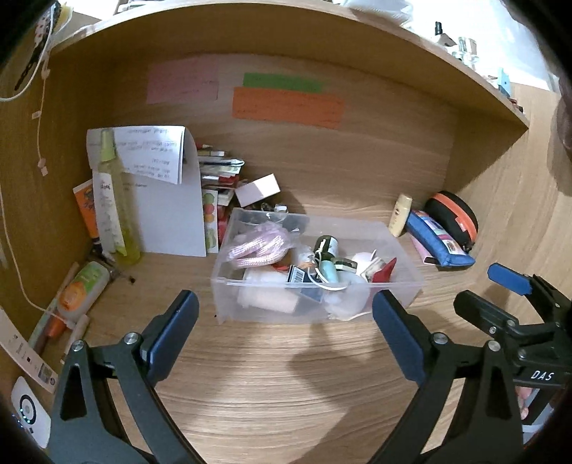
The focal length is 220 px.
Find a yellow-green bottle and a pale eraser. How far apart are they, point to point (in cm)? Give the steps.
Yellow-green bottle: pixel (110, 168), depth ≈ 22.3 cm
Pale eraser: pixel (261, 189), depth ≈ 36.2 cm
Difference across the image ≈ 20.3 cm
Depth difference = 36.2 - 22.3 = 13.9 cm
Distance = √(difference across the image² + depth difference²) = √(20.3² + 13.9²) = 24.6 cm
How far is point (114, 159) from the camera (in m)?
0.23
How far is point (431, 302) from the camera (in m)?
0.30
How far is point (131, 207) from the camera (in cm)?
29.3
